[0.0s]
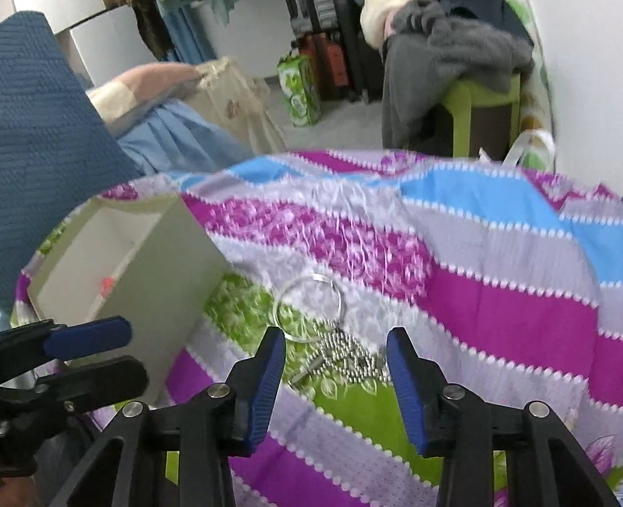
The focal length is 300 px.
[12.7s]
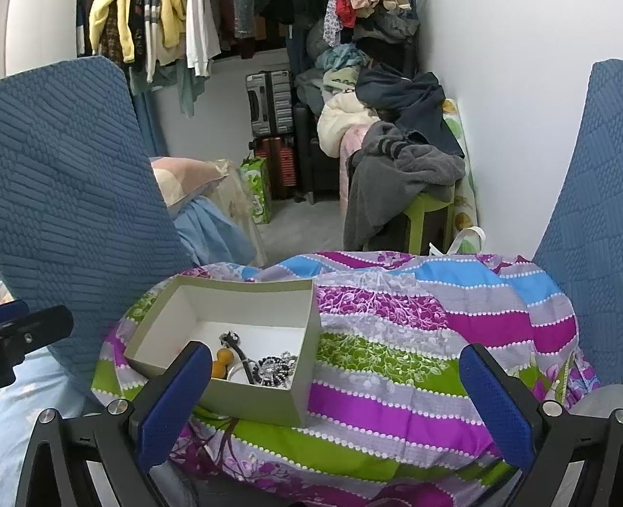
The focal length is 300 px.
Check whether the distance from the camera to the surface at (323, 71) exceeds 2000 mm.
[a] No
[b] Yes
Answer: a
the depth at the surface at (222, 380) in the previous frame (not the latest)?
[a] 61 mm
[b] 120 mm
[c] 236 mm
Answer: c
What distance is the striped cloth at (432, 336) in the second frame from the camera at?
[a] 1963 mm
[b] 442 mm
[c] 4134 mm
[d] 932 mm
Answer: b
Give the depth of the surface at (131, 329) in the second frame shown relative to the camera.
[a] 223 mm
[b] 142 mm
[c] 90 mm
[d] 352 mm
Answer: d
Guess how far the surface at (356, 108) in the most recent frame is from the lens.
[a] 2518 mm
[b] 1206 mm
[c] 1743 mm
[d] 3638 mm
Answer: b
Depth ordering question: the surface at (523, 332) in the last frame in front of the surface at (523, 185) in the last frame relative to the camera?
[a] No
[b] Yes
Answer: b
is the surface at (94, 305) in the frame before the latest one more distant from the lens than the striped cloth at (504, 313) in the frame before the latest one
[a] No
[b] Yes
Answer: b
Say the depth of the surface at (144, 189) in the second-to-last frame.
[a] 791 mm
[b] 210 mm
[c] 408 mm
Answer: c
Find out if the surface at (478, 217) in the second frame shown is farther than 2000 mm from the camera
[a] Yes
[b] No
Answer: b
